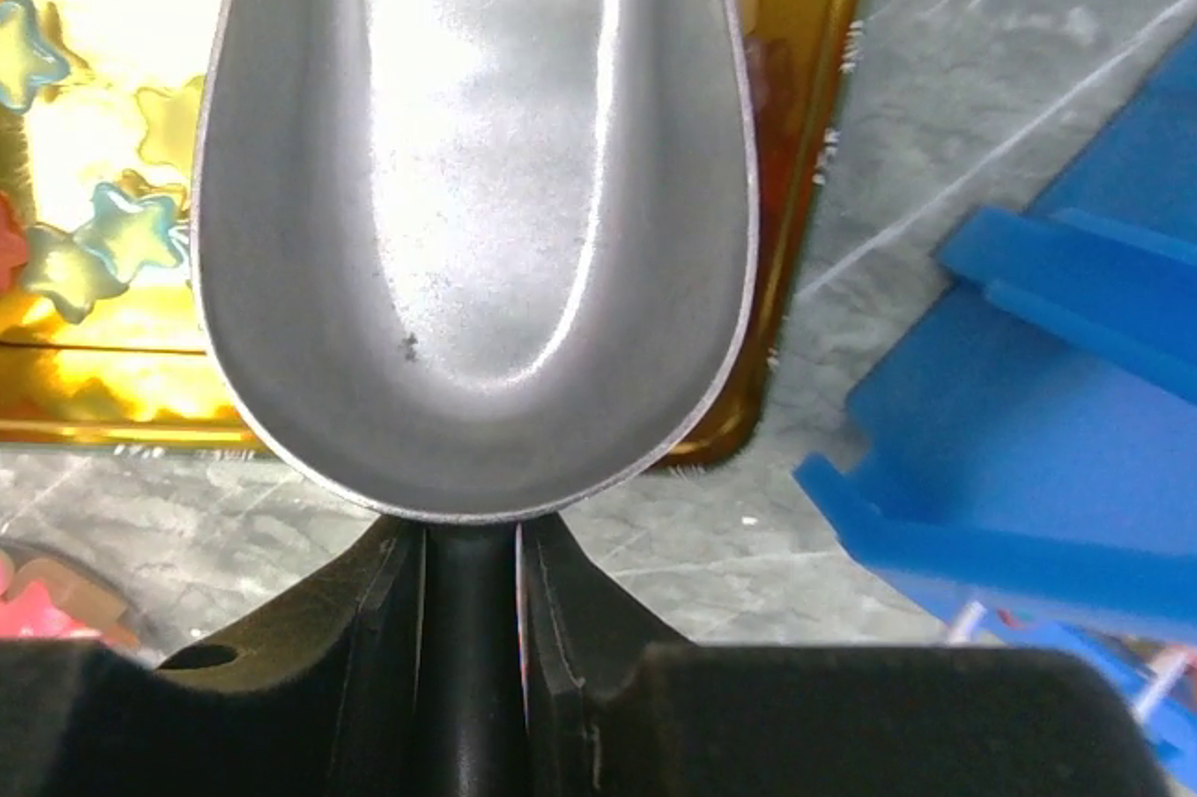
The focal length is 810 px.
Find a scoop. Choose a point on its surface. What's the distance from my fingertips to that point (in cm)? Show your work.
Where the fingertips would meet: at (475, 509), depth: about 14.9 cm
Scoop: at (476, 228), depth: about 14.7 cm
Ahead = object depth - fingertip depth = 14.7 - 14.9 = -0.2 cm
Right of the fingertips: about 0.0 cm
Down from the fingertips: about -5.2 cm
Straight-line distance = sqrt(ahead^2 + right^2 + down^2) = sqrt((-0.2)^2 + 0.0^2 + (-5.2)^2) = 5.2 cm
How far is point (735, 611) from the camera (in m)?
0.23
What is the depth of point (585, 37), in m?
0.14
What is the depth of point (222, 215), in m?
0.12
